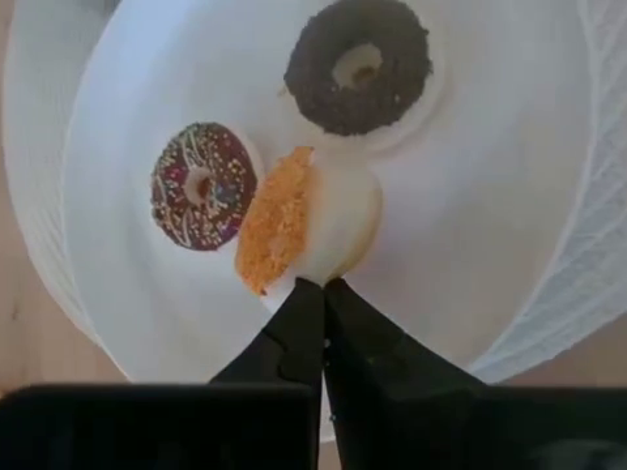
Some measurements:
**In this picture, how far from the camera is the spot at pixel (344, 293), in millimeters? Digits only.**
96

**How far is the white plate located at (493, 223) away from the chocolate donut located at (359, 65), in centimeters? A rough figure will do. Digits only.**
6

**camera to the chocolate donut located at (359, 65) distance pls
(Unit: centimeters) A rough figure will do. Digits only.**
13

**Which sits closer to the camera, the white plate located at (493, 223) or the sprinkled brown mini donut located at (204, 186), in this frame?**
white plate

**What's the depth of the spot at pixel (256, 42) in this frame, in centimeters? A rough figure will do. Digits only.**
17

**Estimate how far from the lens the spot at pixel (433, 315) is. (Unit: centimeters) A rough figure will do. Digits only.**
12

